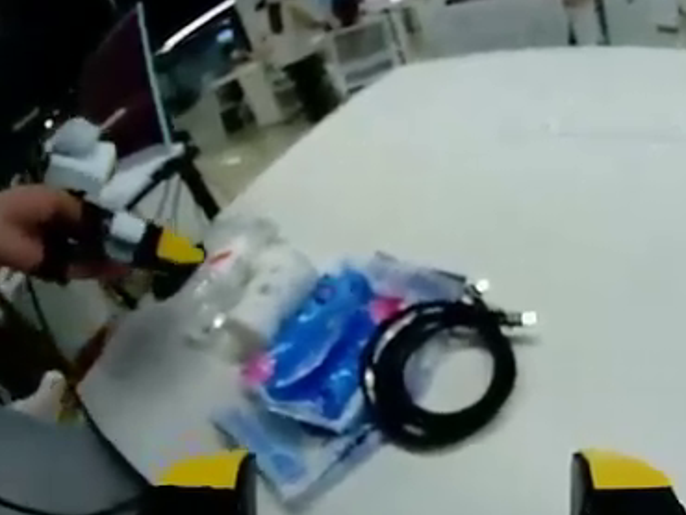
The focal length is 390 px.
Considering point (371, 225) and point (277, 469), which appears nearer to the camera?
point (277, 469)

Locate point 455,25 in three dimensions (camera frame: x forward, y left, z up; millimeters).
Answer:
(1037, -320, 735)

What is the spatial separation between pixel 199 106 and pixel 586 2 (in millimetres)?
4061

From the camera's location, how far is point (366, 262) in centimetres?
39.7

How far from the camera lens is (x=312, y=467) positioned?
23.1cm

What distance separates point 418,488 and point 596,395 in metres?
0.127

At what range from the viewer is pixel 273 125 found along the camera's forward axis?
13.107 feet

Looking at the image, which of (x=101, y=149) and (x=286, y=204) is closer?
(x=101, y=149)

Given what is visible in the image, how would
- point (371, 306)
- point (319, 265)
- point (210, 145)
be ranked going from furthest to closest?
point (210, 145)
point (319, 265)
point (371, 306)

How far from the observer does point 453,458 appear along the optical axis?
0.211 meters

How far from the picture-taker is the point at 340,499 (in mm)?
217

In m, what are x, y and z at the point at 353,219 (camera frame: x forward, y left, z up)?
(0.474, -0.012, 0.046)

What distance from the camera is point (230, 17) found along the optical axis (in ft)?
12.662

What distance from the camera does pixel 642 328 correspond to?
21.4 centimetres

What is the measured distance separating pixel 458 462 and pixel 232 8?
16.206 feet

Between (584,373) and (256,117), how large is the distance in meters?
4.231

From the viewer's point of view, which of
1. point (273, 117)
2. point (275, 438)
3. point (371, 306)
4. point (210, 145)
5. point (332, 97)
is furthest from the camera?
point (210, 145)

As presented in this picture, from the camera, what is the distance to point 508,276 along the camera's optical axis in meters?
0.306

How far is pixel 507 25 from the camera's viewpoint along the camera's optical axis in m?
0.958

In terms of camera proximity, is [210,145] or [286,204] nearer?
[286,204]

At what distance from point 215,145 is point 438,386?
4551mm

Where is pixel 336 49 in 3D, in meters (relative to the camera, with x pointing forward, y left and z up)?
(2.636, 0.093, 1.548)

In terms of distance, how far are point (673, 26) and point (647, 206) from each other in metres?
3.318
